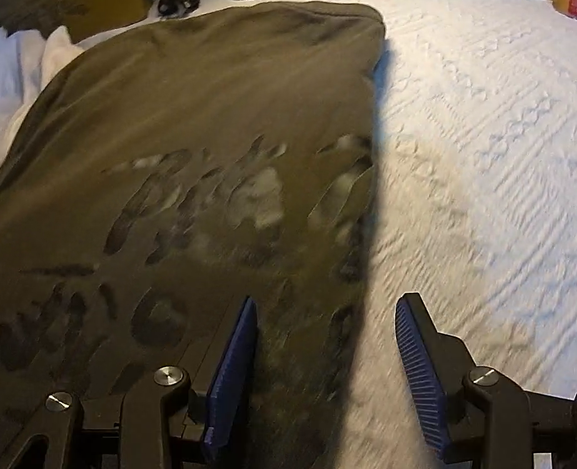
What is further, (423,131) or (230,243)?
(423,131)

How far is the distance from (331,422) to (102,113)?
21.5cm

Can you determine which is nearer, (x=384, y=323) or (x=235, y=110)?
(x=384, y=323)

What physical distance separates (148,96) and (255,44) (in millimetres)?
76

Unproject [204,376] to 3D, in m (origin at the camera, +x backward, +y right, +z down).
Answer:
(-0.086, -0.020, 0.034)

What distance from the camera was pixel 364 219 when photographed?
14.5cm

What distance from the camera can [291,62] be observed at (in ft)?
0.683

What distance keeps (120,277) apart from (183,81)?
13.5 centimetres

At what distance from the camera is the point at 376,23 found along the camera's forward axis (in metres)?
0.214

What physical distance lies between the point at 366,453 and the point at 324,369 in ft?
0.100

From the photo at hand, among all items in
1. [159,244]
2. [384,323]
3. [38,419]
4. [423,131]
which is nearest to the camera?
[38,419]

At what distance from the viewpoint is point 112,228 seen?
0.526 feet

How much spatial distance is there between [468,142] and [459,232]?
5.5cm

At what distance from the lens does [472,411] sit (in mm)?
70

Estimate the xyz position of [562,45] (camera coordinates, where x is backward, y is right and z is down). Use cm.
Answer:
(-20.8, 20.3, -13.9)

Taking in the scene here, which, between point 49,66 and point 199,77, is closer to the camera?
point 199,77

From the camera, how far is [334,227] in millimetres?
140

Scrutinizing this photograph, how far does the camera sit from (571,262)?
12.0cm

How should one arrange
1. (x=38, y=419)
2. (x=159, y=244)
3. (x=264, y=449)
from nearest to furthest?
(x=38, y=419)
(x=264, y=449)
(x=159, y=244)

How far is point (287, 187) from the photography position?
0.155m

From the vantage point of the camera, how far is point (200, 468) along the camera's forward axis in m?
0.100

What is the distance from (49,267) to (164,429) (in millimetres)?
120

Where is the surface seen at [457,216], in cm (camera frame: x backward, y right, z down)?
(-14.6, 6.9, -0.7)
